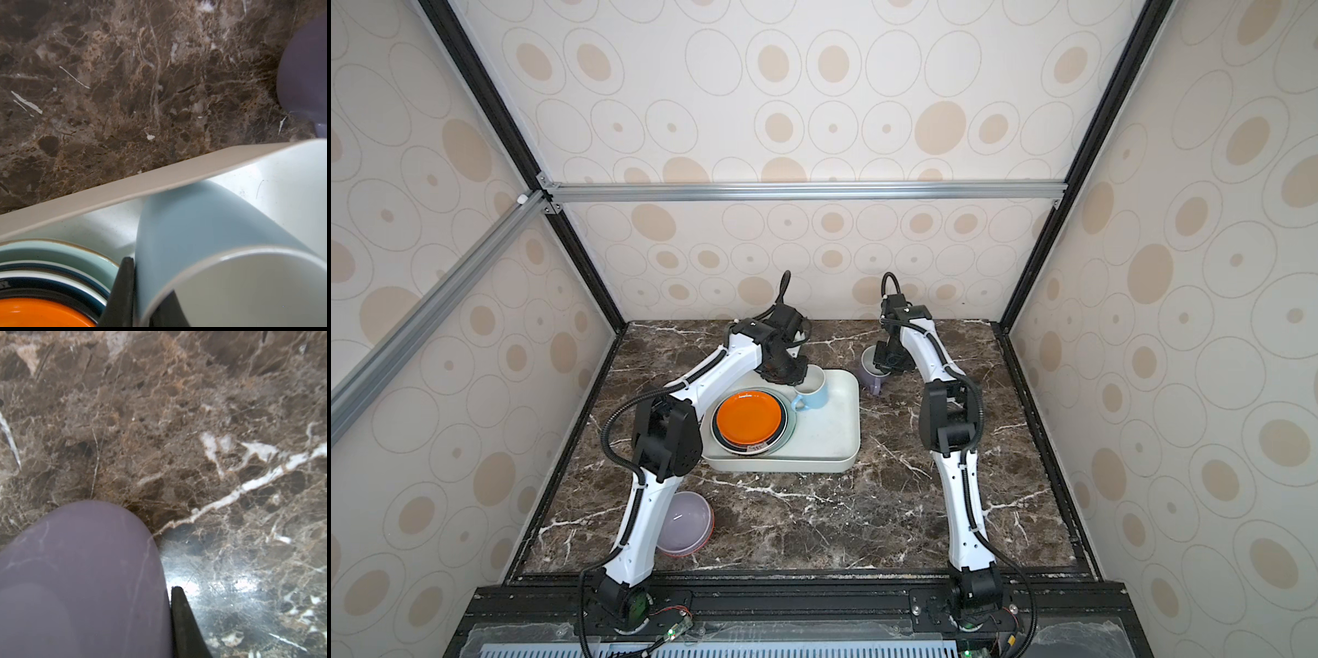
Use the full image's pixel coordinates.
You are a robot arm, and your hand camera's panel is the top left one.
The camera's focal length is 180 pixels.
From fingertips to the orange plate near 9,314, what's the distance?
Approx. 0.092 m.
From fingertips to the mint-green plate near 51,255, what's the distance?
Approx. 0.080 m.
